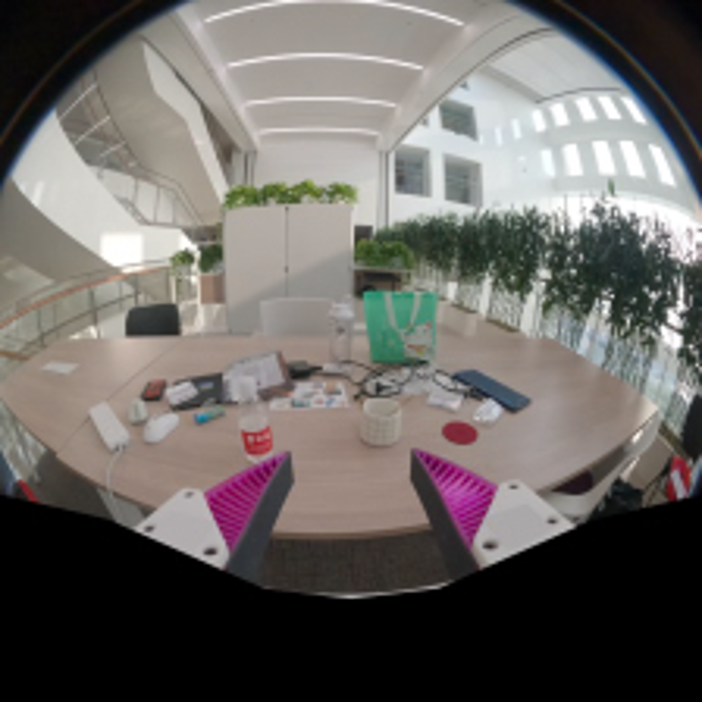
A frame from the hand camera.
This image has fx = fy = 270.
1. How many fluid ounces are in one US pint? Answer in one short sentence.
One US pint is 16 US fluid ounces.
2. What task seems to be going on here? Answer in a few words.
Possibly picking up or tidying tabletop items
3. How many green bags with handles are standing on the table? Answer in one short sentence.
There is one green bag on the table.
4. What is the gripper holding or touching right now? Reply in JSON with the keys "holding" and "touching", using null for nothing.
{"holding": null, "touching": null}
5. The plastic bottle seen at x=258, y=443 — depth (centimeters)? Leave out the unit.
45.3
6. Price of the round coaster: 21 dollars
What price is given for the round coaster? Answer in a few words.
21 dollars
